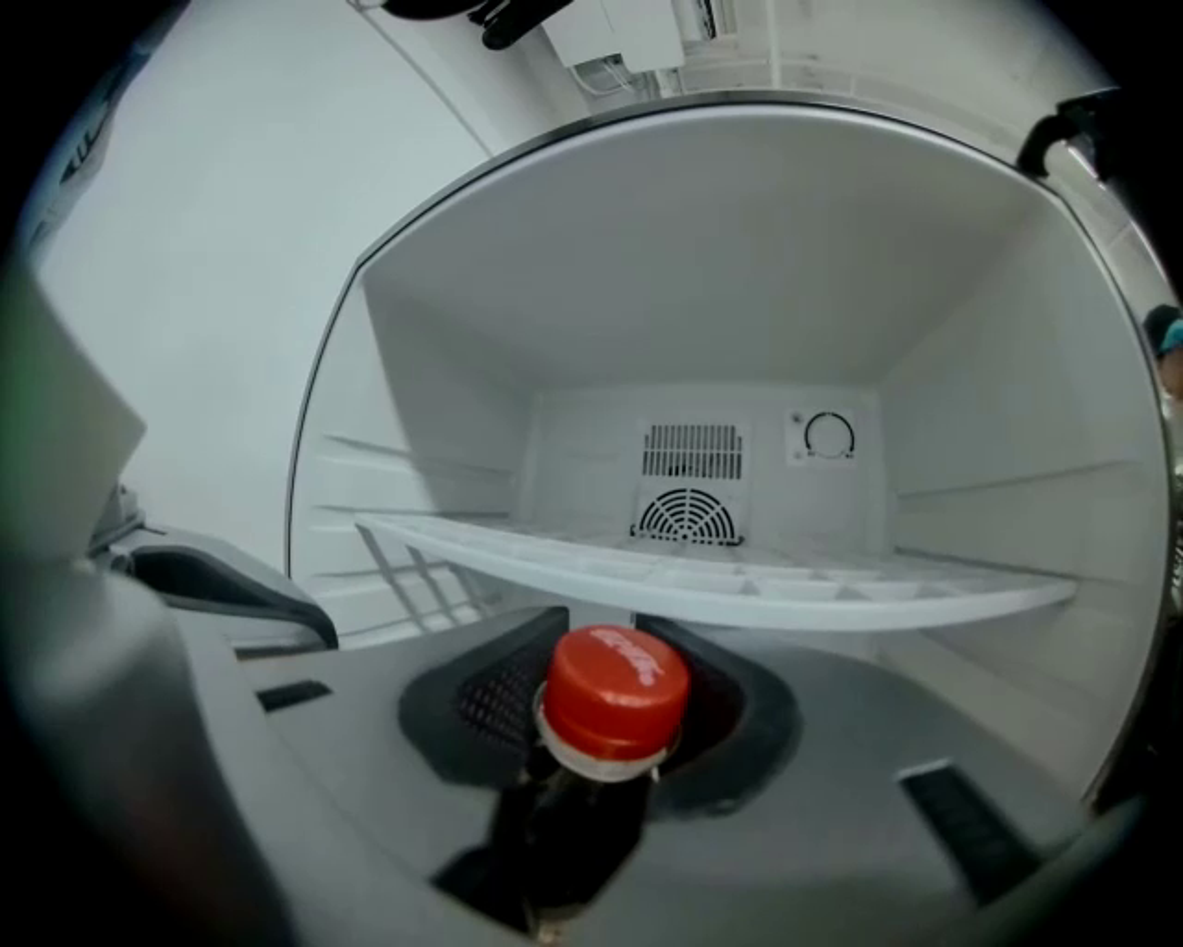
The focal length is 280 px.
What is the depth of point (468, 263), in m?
0.127
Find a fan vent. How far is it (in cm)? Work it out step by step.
Pixel: (688, 515)
Edge pixels: (643, 512), (730, 519)
Apparent span = sqrt((730 - 643)**2 + (519 - 512)**2) = 87 px
Real span ~ 7.4 cm
Depth = focal length * real span / apparent span = 280 * 7.4 / 87 = 23.8 cm
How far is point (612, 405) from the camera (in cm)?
27.3
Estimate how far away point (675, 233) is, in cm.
10.3
